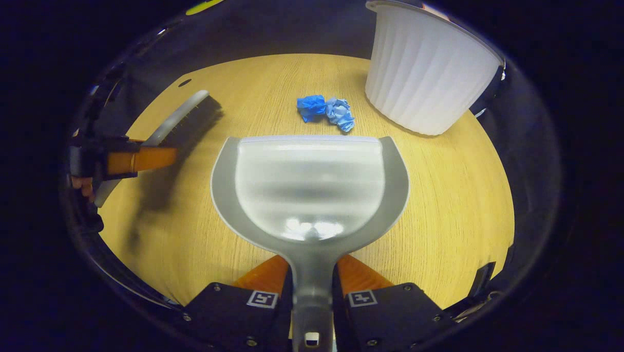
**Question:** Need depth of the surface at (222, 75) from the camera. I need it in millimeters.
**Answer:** From where the picture was taken, the surface at (222, 75) is about 296 mm away.

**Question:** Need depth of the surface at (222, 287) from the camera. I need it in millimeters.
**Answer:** From where the picture was taken, the surface at (222, 287) is about 62 mm away.

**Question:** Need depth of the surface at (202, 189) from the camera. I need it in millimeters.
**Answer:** From where the picture was taken, the surface at (202, 189) is about 167 mm away.

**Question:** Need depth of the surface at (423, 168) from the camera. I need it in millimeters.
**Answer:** From where the picture was taken, the surface at (423, 168) is about 181 mm away.

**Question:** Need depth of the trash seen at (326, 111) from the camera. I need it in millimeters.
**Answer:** From where the picture was taken, the trash seen at (326, 111) is about 192 mm away.

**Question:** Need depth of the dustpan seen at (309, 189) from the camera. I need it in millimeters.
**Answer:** From where the picture was taken, the dustpan seen at (309, 189) is about 162 mm away.

